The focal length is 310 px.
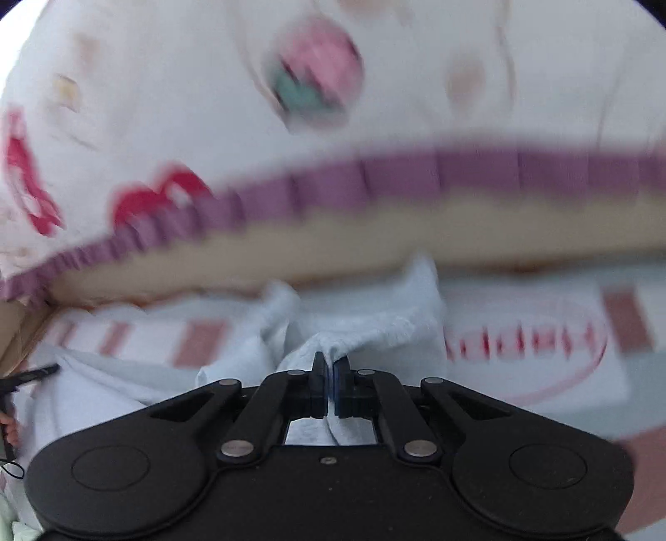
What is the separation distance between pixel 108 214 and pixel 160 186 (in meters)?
0.118

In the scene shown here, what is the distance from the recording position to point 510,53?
127mm

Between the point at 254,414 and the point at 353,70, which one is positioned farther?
the point at 353,70

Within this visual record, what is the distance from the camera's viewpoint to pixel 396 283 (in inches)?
10.98

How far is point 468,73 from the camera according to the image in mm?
148

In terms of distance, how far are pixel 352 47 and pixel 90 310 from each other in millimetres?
640

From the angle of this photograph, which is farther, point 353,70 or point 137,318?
point 137,318

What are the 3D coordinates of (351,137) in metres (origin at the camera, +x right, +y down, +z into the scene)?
(0.015, -0.107, 0.203)

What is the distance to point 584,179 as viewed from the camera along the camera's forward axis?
15.9 centimetres

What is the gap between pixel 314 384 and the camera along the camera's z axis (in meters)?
0.097

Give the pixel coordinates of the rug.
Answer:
(615, 399)

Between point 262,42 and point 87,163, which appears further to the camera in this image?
point 87,163

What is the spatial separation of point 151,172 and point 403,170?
9.42 inches

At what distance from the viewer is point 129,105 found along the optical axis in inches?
8.21

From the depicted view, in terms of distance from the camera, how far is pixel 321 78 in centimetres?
17.5

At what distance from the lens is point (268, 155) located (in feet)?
0.750

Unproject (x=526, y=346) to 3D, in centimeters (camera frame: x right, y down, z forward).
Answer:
(14.6, 4.3, 19.6)

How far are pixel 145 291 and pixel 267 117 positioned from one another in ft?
1.163
